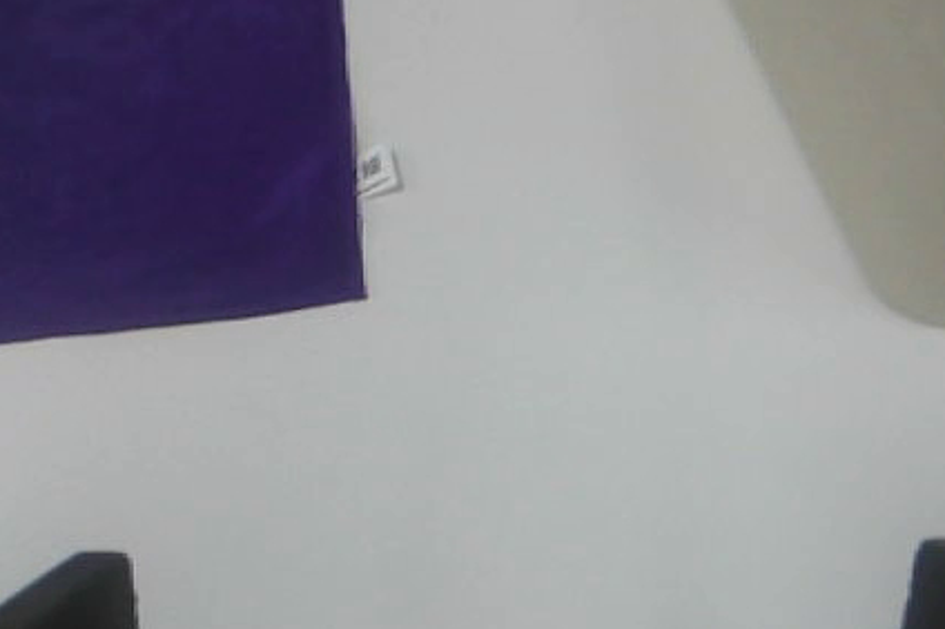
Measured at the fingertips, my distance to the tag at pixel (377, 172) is 374 mm.
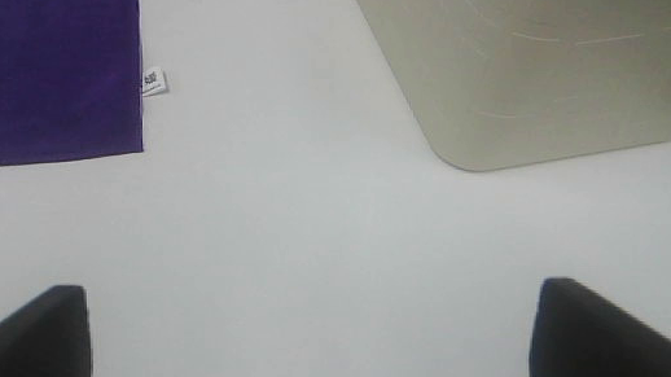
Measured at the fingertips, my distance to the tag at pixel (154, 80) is 396 mm.
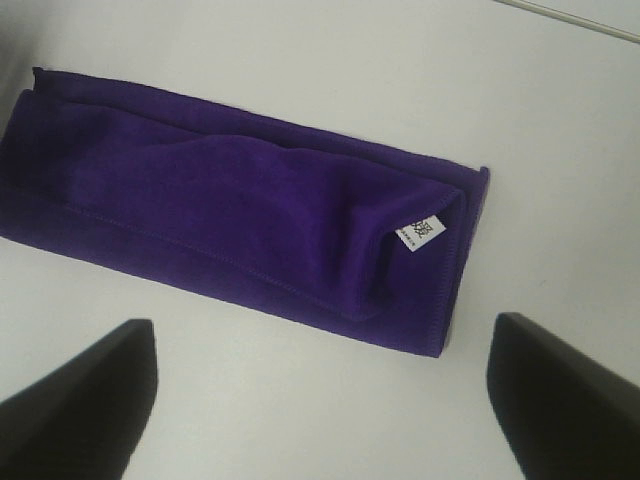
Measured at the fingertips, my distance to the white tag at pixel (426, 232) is 185 mm.
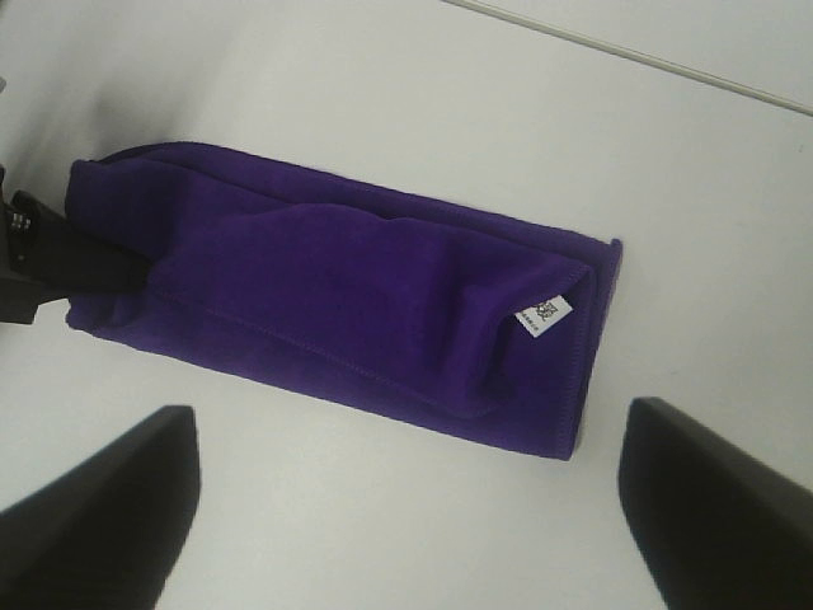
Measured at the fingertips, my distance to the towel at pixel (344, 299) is 230 mm.
